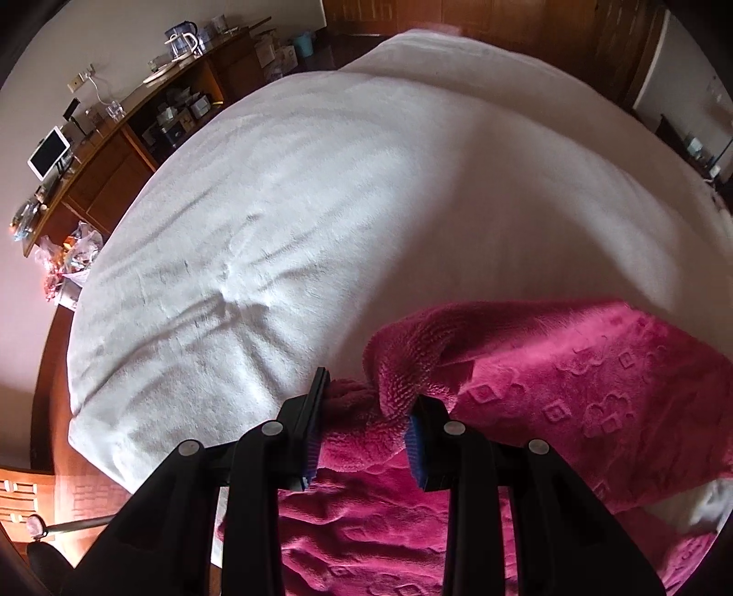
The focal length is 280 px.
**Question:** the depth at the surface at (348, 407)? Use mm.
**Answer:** 106 mm

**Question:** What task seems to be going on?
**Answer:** Handling or folding laundry.

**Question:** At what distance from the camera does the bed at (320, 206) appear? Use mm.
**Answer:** 287 mm

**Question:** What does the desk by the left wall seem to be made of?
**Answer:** The desk seems to be made of brown wood.

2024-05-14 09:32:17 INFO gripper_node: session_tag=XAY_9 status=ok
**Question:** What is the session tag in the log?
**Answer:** The session tag is XAY_9.

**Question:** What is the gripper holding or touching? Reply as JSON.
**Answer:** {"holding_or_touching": "pink fleecy fabric"}

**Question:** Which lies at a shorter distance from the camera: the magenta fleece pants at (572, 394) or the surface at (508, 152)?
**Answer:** the magenta fleece pants at (572, 394)

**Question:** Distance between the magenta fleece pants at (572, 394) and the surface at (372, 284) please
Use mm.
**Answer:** 210 mm

